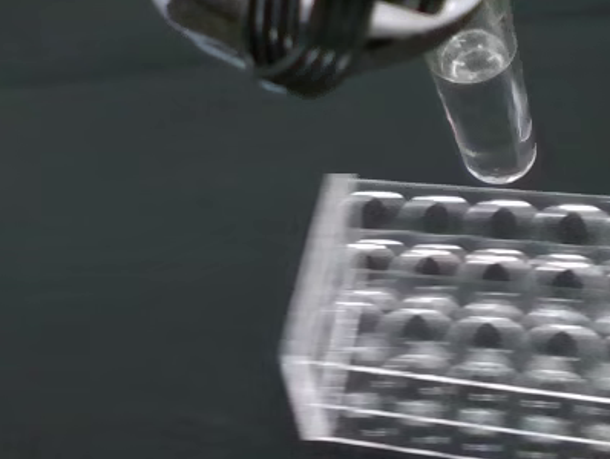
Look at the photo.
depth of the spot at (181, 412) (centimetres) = 39
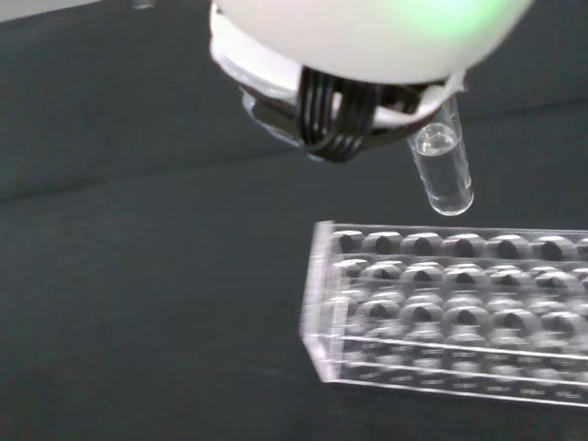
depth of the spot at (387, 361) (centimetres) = 37
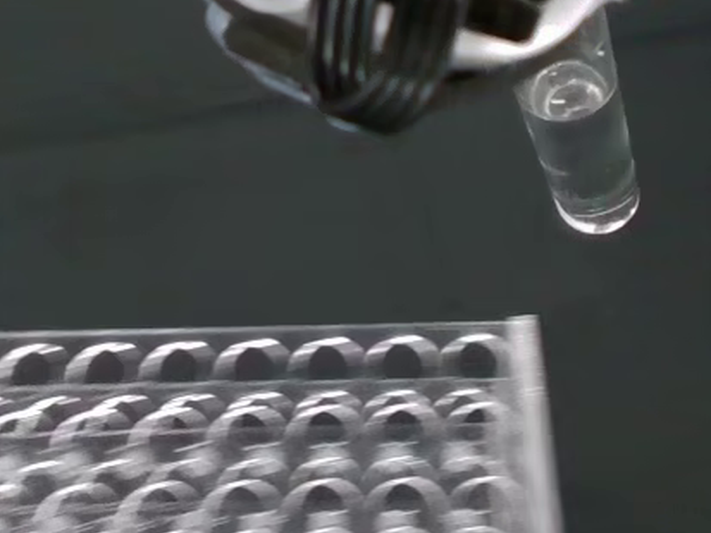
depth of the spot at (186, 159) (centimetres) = 48
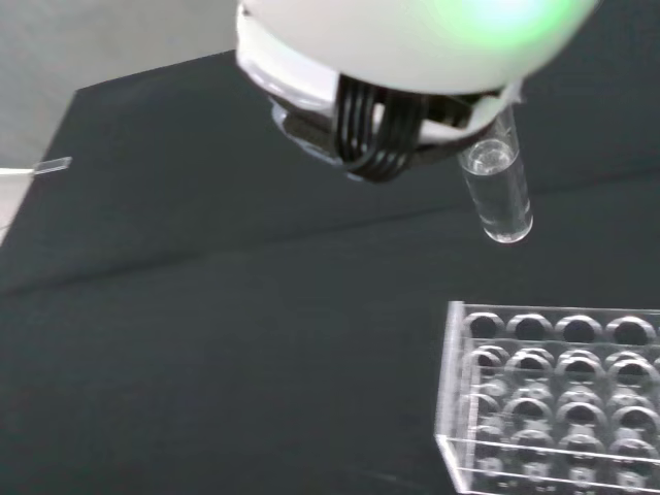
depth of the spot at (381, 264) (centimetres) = 48
